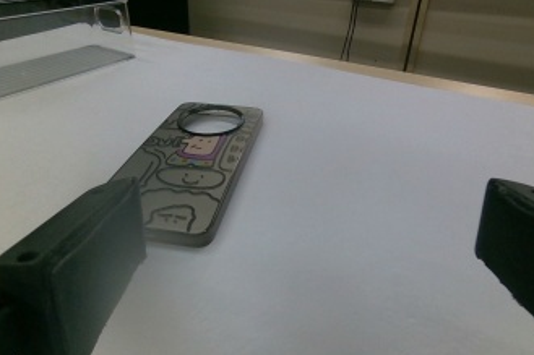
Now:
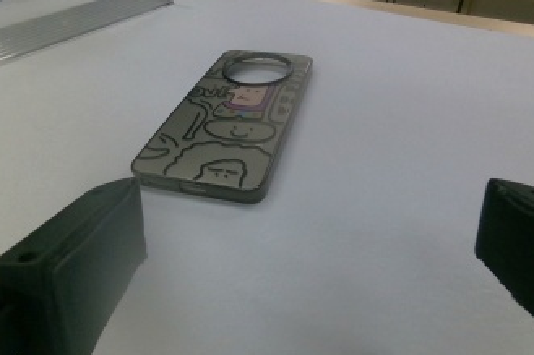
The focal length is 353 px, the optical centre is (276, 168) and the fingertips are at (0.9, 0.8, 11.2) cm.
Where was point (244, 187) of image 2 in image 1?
[192, 231]
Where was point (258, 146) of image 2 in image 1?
[208, 192]
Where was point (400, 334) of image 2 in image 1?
out of view
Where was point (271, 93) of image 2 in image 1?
[223, 142]
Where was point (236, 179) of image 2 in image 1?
[184, 223]
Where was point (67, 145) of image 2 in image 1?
[17, 194]
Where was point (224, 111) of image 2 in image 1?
[177, 159]
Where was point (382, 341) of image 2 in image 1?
out of view
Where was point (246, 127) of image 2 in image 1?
[197, 174]
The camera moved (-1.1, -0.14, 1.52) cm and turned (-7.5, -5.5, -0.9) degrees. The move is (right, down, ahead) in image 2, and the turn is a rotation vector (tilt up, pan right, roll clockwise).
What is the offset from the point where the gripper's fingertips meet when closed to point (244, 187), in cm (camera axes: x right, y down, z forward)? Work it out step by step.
In image 1: (192, 231)
Lens distortion: small
Corrected for the turn = (192, 231) rotated by (7.5, 5.5, 0.9) degrees = (227, 182)
Parallax in x = 227 - 244 = -17 px
Pixels from centre = 227 - 276 = -49 px
Depth = (focal length * move right - pixels from centre * move ahead) / parallax = (353 * (-1.1) - (-49) * 1.52) / (-17) = (-388.3 - (-74.48)) / (-17) = -313.82 / (-17) = 18.5 cm
Right of the camera = (x - centre x) * depth / focal length = (244 - 276) * 18.5 / 353 = -1.7 cm
Down from the camera = (y - centre y) * depth / focal length = (187 - 168) * 18.5 / 353 = 1.0 cm
Offset = (right, down, depth) - fingertips = (-1.7, 1.0, 18.5) - (0.9, 0.8, 11.2) = (-2.6, 0.2, 7.3) cm
Would the fingertips close on that exact spot? no
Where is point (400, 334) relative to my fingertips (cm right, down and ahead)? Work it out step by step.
In image 1: out of view, so can't triangulate
Depth: about 13.6 cm
Right of the camera = (x - centre x) * depth / focal length = (400 - 276) * 13.6 / 353 = 4.8 cm
Down from the camera = (y - centre y) * depth / focal length = (334 - 168) * 13.6 / 353 = 6.4 cm
Offset = (right, down, depth) - fingertips = (4.8, 6.4, 13.6) - (0.9, 0.8, 11.2) = (3.9, 5.6, 2.4) cm
Would the fingertips close on that exact spot? no
